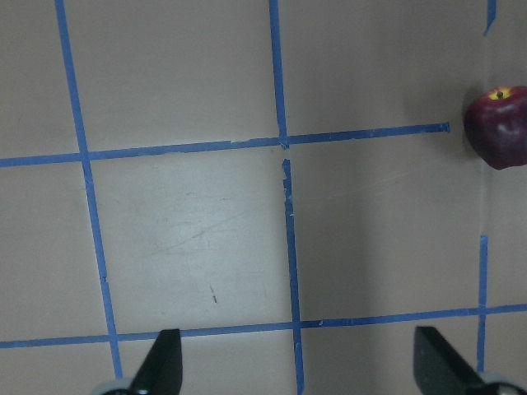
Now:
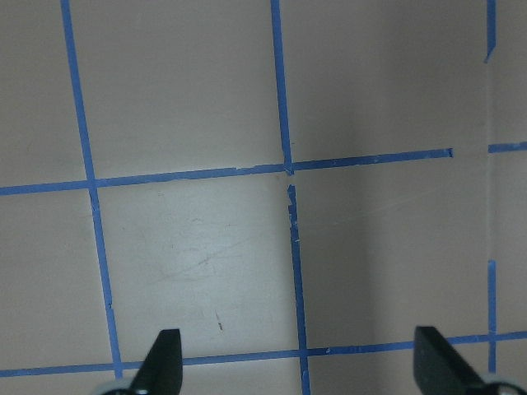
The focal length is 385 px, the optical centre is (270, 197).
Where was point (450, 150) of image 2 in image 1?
[446, 124]
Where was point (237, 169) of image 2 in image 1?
[232, 142]
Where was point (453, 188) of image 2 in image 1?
[448, 163]
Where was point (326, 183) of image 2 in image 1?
[321, 158]
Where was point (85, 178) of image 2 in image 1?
[77, 150]
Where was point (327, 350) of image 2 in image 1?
[320, 322]
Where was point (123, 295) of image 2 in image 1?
[118, 268]
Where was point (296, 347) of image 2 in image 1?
[290, 320]
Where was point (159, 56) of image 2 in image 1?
[152, 25]
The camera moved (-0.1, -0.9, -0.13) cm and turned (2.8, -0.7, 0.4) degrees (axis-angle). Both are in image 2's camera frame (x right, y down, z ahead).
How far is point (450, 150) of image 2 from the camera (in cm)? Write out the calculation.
Same point in image 1: (446, 124)
Lens distortion: small
Without the rotation = (446, 124) rotated by (-2.8, 0.7, -0.4) degrees = (450, 142)
Parallax in y = 142 - 150 = -8 px, too small to triangulate
Estimated depth: about 45.4 cm
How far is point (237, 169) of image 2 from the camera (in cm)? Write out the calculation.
Same point in image 1: (232, 142)
Lens distortion: small
Without the rotation = (232, 142) rotated by (-2.8, 0.7, -0.4) degrees = (237, 161)
Parallax in y = 161 - 169 = -8 px, too small to triangulate
Estimated depth: about 46.1 cm
